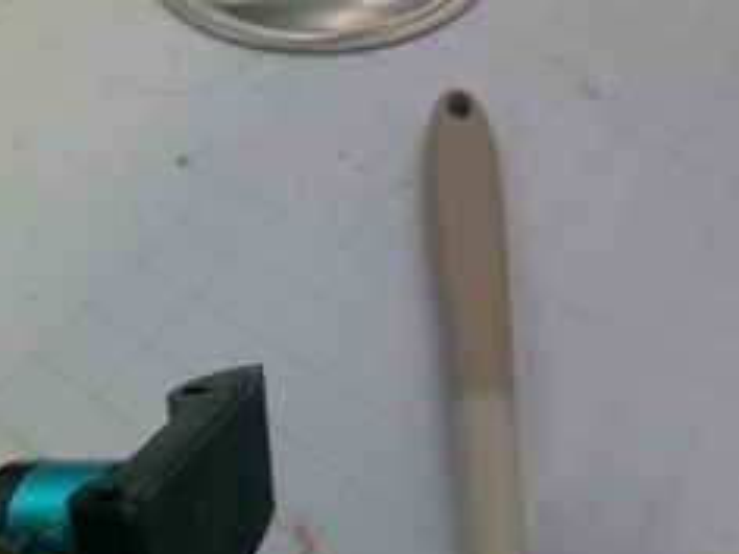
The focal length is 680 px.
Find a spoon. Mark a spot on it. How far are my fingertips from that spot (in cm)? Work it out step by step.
Where the fingertips would meet: pixel (509, 420), depth ≈ 11.4 cm
Spoon: pixel (483, 392), depth ≈ 18.0 cm
Ahead = object depth − fingertip depth = 18.0 − 11.4 = 6.6 cm
Right of the fingertips ≈ -0.1 cm
Down from the fingertips ≈ -0.3 cm
Total distance = √(ahead² + right² + down²) = √(6.6² + (-0.1)² + (-0.3)²) = 6.6 cm
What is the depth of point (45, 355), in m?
0.189
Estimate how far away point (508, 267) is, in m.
0.210
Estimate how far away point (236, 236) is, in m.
0.212
